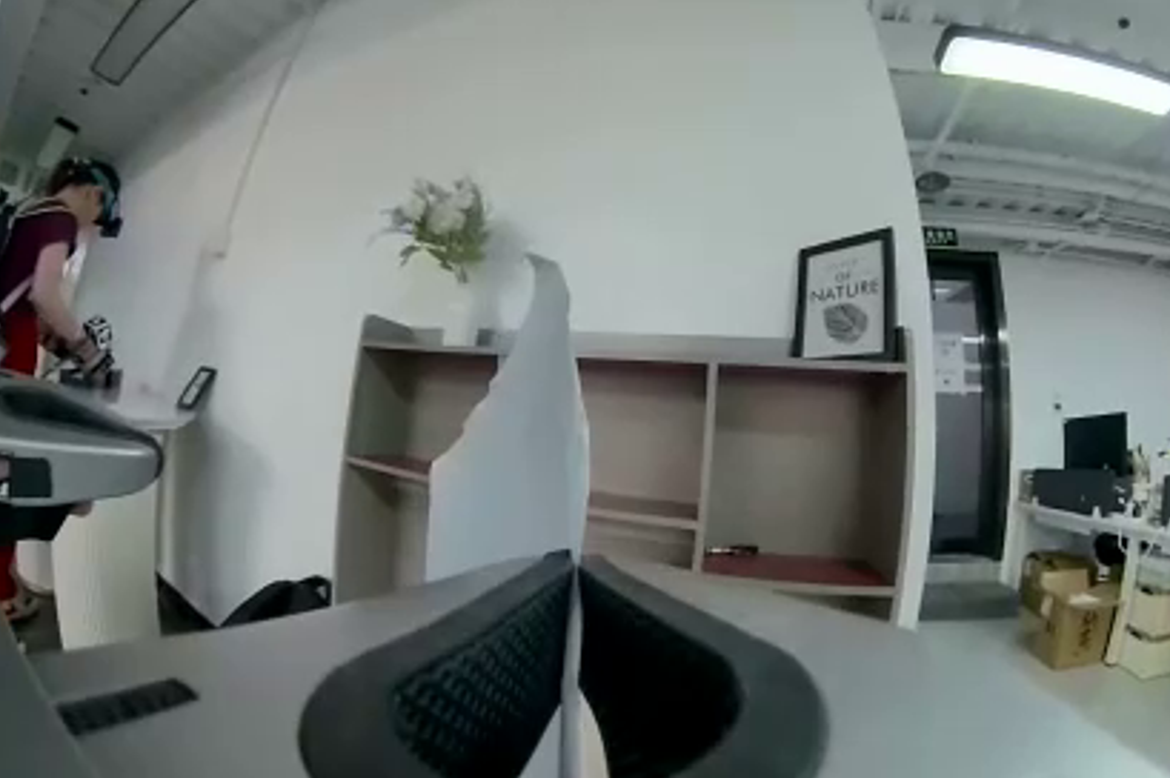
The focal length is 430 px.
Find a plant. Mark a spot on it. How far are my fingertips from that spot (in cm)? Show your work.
Where the fingertips would meet: at (548, 542), depth ≈ 10.7 cm
Plant: at (441, 221), depth ≈ 75.7 cm
Ahead = object depth - fingertip depth = 75.7 - 10.7 = 65.0 cm
Right of the fingertips ≈ -23.8 cm
Down from the fingertips ≈ -26.8 cm
Straight-line distance = √(ahead² + right² + down²) = √(65.0² + (-23.8)² + (-26.8)²) = 74.2 cm
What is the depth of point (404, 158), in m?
1.074
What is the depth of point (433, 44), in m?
1.172
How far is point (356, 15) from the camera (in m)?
1.430
